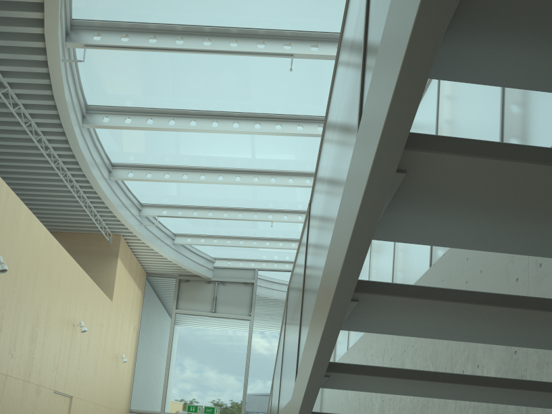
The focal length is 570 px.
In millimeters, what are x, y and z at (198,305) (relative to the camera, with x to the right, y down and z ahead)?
(-1992, 2463, 14582)

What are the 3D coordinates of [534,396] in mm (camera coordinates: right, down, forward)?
(992, 704, 2090)

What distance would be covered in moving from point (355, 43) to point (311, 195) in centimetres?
117

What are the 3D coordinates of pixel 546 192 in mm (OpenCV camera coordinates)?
(596, -29, 1316)

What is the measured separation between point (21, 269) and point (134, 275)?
635 cm

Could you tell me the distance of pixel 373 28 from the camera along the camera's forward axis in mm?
1533

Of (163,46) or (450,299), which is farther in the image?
(163,46)

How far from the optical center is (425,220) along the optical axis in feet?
4.94

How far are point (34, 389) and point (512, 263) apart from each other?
6.33 metres

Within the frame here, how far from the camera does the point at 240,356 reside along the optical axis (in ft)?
46.1

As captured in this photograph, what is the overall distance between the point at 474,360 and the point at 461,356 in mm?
298

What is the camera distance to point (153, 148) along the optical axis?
9.70 m

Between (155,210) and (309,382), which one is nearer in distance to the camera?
(309,382)

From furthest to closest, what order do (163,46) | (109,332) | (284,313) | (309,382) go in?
(109,332), (163,46), (284,313), (309,382)

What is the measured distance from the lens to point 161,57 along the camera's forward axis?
24.9ft

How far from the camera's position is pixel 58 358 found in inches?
330

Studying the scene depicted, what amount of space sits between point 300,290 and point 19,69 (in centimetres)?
531

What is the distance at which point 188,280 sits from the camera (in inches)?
584

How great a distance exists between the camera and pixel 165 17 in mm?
6975

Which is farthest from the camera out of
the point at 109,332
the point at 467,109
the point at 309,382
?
the point at 109,332

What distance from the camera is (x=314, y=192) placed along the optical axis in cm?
283

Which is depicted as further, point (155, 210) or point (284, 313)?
point (155, 210)

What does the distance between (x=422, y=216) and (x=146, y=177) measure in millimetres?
9115
